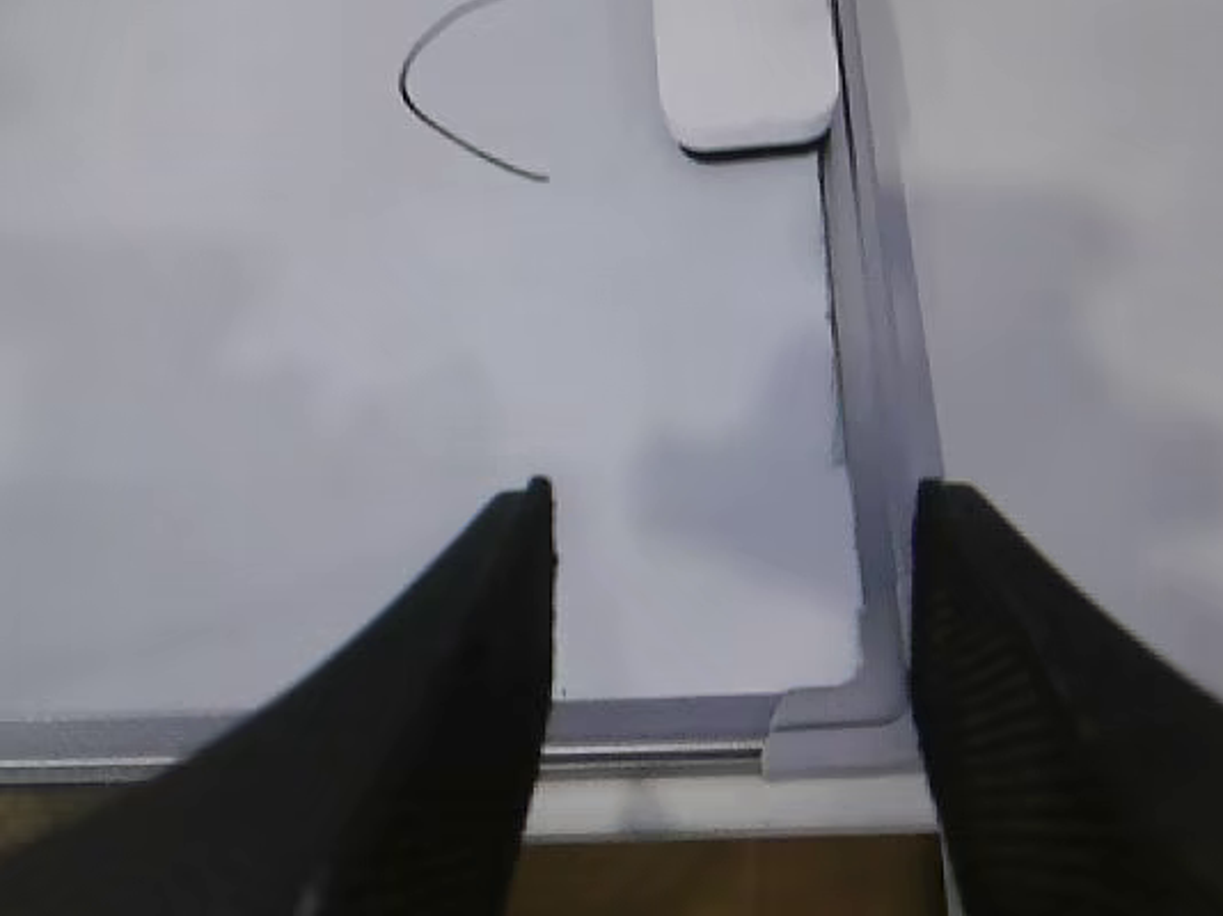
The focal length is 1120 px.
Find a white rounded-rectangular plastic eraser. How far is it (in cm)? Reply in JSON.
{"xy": [740, 5], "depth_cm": 39.5}
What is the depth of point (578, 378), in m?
0.354
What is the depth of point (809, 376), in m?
0.352
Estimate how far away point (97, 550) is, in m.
0.329
